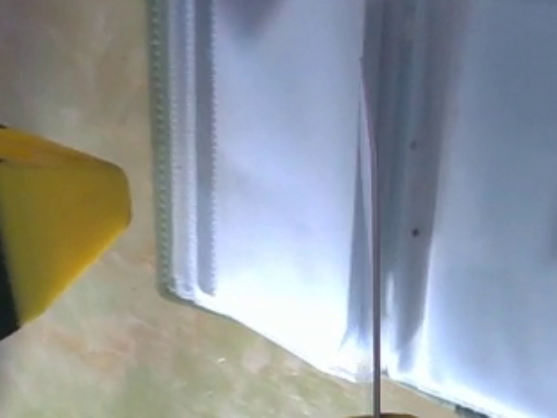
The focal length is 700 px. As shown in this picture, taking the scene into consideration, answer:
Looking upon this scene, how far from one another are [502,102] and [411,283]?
0.155ft

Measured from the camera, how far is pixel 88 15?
22.3 cm

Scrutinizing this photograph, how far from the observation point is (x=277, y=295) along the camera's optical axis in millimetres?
187

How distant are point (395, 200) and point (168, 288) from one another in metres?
0.097

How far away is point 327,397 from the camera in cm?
19.6

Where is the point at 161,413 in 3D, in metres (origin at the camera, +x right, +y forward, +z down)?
(-0.040, 0.251, 0.071)

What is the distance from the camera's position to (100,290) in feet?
0.840

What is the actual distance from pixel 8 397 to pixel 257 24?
231 millimetres

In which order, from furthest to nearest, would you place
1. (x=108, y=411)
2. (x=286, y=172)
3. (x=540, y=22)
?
1. (x=108, y=411)
2. (x=286, y=172)
3. (x=540, y=22)

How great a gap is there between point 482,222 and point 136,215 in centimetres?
12.6

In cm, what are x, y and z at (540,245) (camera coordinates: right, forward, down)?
(5.3, 13.6, 0.7)

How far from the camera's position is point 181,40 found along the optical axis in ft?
0.614

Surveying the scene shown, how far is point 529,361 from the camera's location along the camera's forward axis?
144 mm

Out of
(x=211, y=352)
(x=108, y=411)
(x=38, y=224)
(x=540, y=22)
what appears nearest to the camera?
(x=540, y=22)

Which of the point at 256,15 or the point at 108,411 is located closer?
the point at 256,15

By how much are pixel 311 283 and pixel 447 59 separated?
0.067 metres

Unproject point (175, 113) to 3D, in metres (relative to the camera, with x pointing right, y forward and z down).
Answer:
(-0.028, 0.197, -0.027)

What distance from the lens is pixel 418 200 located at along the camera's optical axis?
151 millimetres

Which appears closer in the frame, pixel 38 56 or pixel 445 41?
pixel 445 41

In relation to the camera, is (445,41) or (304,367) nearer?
(445,41)

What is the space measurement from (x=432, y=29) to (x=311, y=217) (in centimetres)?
5.5

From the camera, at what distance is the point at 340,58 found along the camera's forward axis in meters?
0.153

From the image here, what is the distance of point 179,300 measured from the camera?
22.1cm
